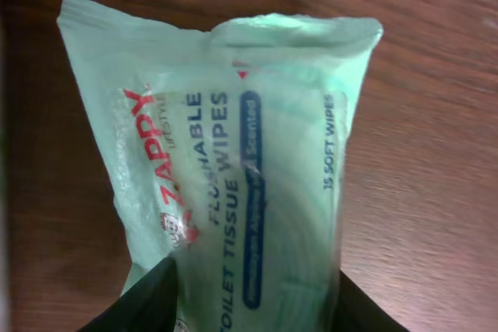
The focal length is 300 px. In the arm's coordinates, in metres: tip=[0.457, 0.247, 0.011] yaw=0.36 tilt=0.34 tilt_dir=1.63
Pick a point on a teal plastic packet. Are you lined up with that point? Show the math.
Teal plastic packet: pixel (221, 105)
Spot straight below the gripper: (242, 274)
Gap right in the picture ~ -0.006 m
Gap up in the picture ~ 0.052 m
Picture right, in the arm's axes = (cos(yaw), sin(yaw)) = (cos(0.36), sin(0.36)) = (0.936, 0.352)
Picture up, in the arm's axes = (-sin(yaw), cos(yaw)) = (-0.352, 0.936)
Move = gap right * picture right + gap up * picture up = -0.006 * (0.936, 0.352) + 0.052 * (-0.352, 0.936) = (-0.024, 0.047) m
Goal = tip + move = (0.457, 0.247) + (-0.024, 0.047) = (0.433, 0.294) m
Length of the move = sqrt((-0.024)**2 + 0.047**2) = 0.053 m
Lined up (within 0.02 m)? 0.053 >= 0.02, so no
